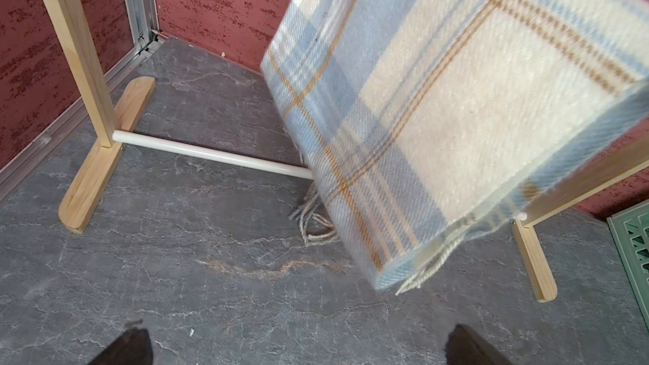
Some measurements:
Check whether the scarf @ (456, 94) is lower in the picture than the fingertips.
No.
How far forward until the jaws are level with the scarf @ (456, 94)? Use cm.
It's 11 centimetres.
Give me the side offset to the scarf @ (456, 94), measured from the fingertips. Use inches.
Around 3 inches to the right.
